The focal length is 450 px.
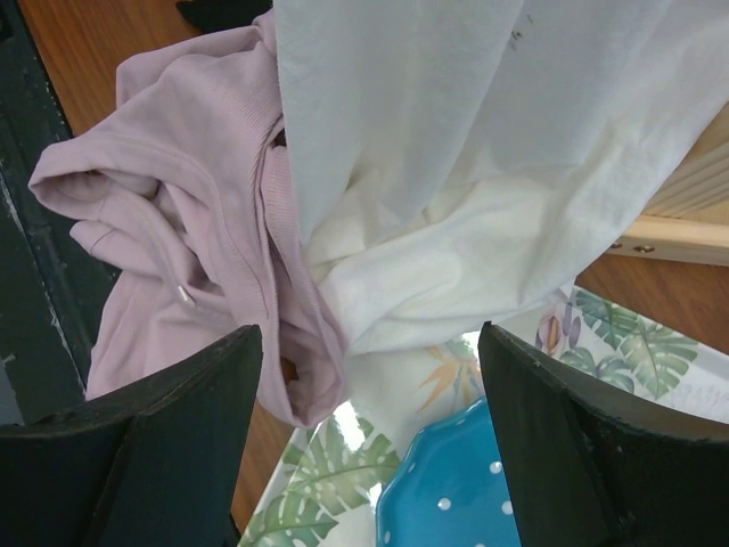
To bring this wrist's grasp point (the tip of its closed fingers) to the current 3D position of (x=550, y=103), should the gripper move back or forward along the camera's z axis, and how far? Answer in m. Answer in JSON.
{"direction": "forward", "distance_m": 0.029}

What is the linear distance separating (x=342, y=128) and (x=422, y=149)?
0.100 ft

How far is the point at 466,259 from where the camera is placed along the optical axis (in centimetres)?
28.2

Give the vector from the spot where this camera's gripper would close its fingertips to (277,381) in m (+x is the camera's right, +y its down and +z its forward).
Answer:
(-0.055, 0.041, 0.112)

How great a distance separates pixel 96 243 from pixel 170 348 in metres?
0.096

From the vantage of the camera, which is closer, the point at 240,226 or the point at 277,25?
the point at 277,25

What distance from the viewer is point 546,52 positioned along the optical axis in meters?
0.154

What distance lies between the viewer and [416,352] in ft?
1.049

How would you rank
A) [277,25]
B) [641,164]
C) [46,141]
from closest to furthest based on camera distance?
[277,25] < [641,164] < [46,141]

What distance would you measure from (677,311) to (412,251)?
202 mm

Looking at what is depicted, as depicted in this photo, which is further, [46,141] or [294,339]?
[46,141]

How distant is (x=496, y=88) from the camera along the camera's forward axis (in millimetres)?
186

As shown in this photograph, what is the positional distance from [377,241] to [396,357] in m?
0.094

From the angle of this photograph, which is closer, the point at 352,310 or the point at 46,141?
the point at 352,310

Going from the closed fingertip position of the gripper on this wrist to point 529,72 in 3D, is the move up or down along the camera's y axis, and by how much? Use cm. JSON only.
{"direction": "up", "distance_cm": 9.7}

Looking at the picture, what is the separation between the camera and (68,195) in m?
0.331

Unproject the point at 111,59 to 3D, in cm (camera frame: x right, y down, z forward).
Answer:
(-21.8, -18.4, 36.8)

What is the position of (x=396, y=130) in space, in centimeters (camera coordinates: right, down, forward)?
(0.9, -5.6, 16.7)

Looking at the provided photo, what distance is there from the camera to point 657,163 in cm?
20.5

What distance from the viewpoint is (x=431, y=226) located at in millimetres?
270

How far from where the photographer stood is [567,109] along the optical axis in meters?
0.178

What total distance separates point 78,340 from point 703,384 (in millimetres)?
454

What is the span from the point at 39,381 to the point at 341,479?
0.238 m

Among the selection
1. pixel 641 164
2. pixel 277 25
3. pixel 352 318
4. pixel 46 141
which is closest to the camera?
pixel 277 25

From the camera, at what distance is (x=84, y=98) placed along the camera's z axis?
36.5 centimetres

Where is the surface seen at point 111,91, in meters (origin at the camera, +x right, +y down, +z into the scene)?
(-0.216, -0.155, 0.365)

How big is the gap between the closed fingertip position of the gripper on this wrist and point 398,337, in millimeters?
151
